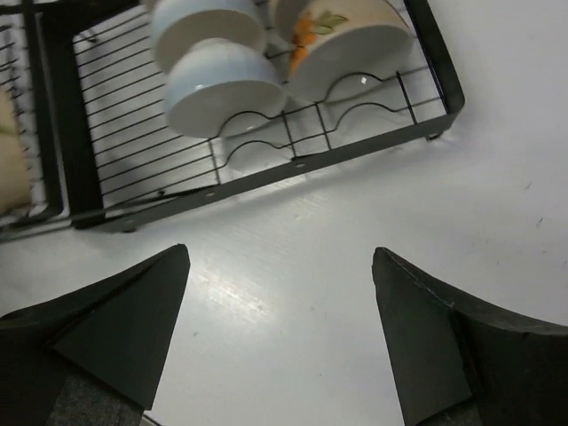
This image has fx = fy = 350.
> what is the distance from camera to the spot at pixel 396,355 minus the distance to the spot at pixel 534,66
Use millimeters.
-239
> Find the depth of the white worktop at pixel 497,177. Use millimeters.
349
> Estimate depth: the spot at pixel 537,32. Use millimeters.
357
